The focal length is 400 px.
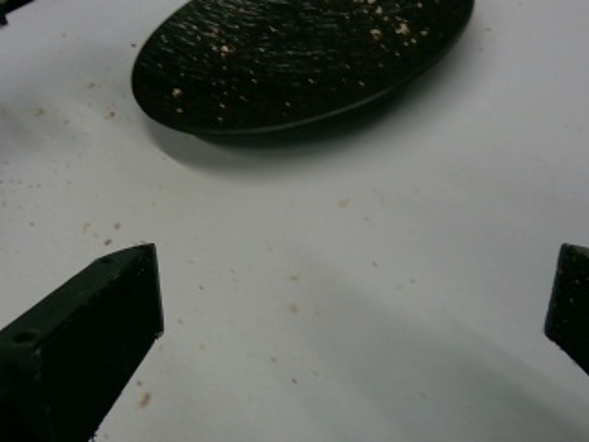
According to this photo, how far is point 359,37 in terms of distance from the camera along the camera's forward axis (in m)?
0.232

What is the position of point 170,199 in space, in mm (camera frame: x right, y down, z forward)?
(-62, -11, 205)

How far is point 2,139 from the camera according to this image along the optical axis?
0.967 ft

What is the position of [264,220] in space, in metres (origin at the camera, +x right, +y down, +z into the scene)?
(-0.013, 0.000, 0.180)

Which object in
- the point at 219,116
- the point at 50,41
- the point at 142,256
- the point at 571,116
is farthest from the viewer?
the point at 50,41

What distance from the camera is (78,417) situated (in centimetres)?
6.4

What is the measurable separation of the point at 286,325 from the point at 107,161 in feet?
0.530

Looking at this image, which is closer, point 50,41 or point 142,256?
point 142,256

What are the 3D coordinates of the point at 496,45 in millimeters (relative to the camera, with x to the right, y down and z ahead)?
(111, -97, 212)

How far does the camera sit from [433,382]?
0.121 meters

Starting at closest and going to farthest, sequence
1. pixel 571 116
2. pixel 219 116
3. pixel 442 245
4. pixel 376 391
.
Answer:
pixel 376 391, pixel 442 245, pixel 571 116, pixel 219 116

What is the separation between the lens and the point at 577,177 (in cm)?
14.9

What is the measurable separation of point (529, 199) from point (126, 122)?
0.237 meters

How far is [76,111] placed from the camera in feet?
0.957

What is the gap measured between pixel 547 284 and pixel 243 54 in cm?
21.6

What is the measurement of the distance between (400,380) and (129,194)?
16.5 centimetres

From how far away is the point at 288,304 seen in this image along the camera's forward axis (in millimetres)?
151

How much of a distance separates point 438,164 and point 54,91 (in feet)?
0.997

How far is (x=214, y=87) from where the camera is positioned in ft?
0.782

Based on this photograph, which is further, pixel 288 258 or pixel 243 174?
pixel 243 174

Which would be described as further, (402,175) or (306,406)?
(402,175)

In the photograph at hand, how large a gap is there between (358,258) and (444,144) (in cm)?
7.0

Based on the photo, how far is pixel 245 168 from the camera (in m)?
0.205
